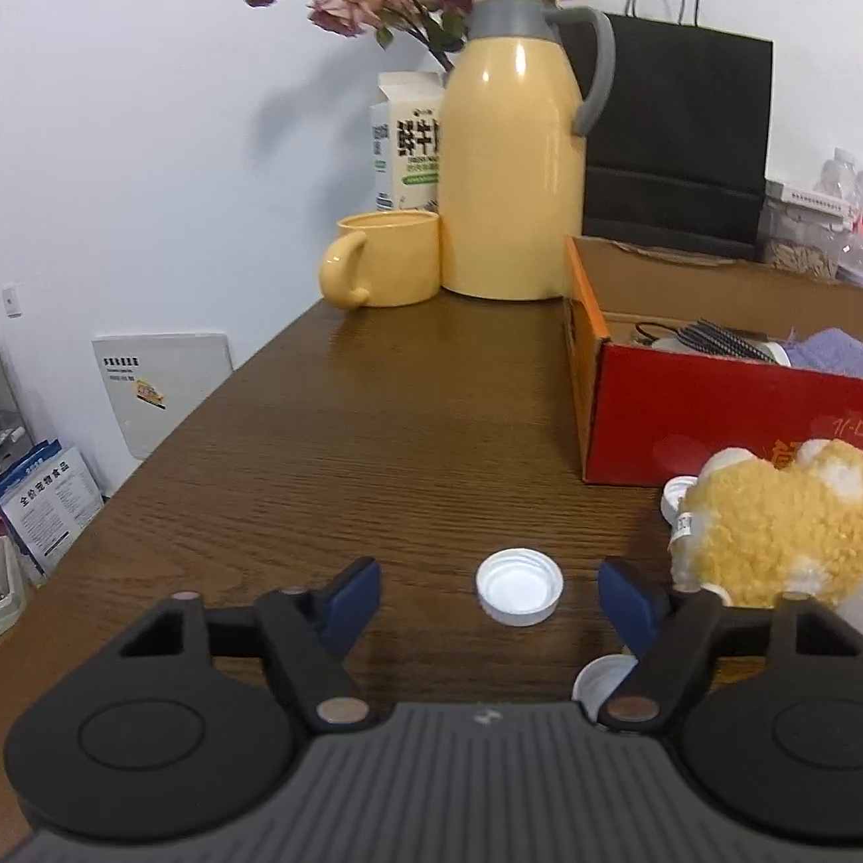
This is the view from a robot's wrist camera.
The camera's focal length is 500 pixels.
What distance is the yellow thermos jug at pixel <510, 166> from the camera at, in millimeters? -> It's roughly 374 millimeters from the lens.
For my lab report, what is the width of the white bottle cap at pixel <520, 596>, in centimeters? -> Roughly 3.1 centimeters.
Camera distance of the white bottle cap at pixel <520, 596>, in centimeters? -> Somewhere near 16.4 centimeters.
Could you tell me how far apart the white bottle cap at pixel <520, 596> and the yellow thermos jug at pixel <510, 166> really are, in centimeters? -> Best guess: 35.5 centimeters.
